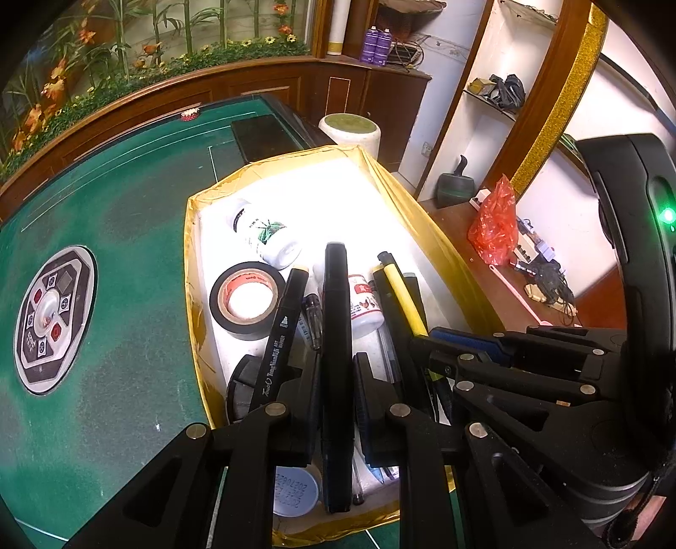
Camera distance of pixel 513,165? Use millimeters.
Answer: 762mm.
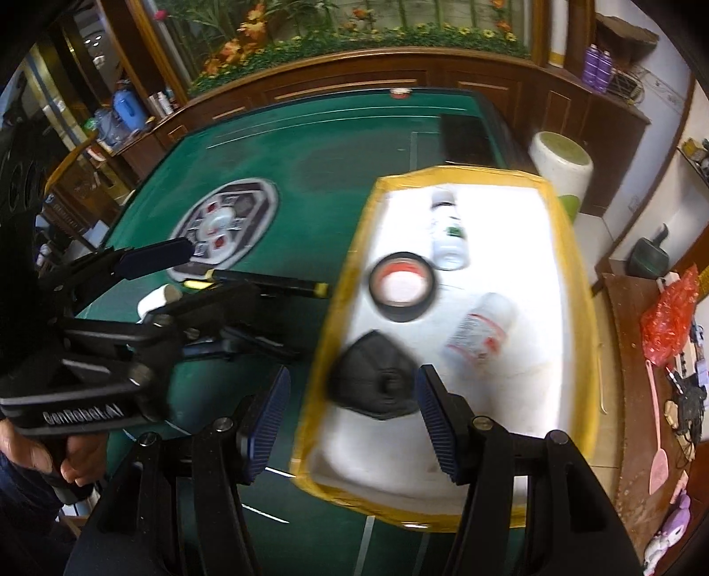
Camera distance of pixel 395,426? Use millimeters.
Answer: 179mm.
